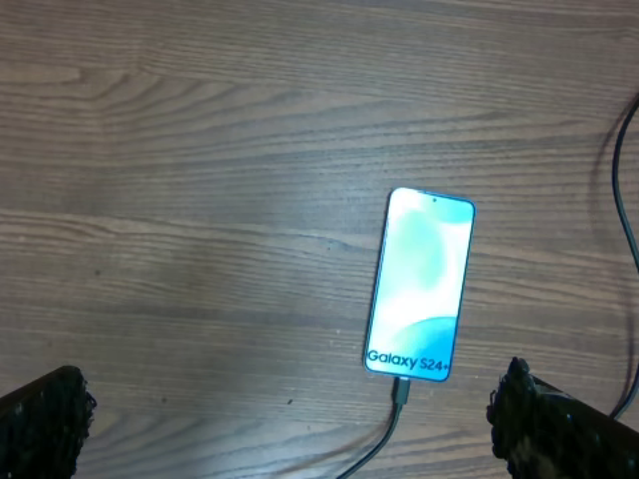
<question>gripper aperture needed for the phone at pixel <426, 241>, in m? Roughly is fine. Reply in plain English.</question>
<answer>To fit around the phone at pixel <426, 241>, the fingers should spread 0.07m.</answer>
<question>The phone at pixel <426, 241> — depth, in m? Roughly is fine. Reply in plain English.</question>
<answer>The z-distance from the camera to the phone at pixel <426, 241> is 0.37m.</answer>
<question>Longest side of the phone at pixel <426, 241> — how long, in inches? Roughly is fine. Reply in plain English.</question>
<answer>Tip to tip, the phone at pixel <426, 241> measures about 6in.</answer>
